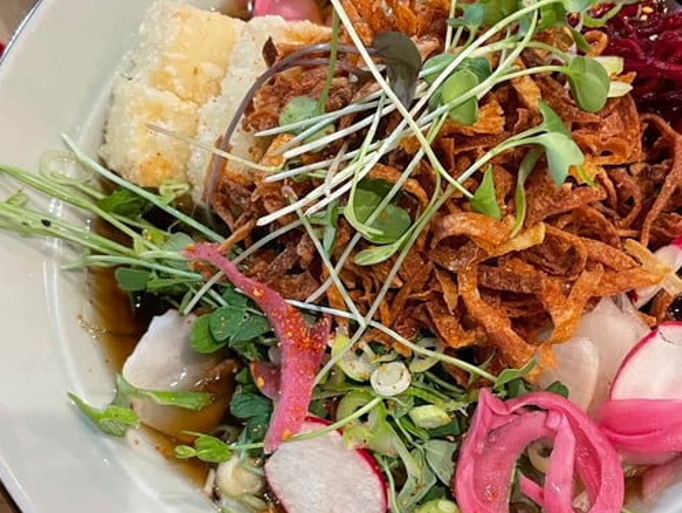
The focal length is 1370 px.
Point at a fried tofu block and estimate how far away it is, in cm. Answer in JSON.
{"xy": [189, 91], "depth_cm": 33.8}
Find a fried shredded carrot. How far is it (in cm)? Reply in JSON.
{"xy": [532, 221], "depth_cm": 29.4}
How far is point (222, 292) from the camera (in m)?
0.318
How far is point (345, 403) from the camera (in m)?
0.306
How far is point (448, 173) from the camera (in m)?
0.292
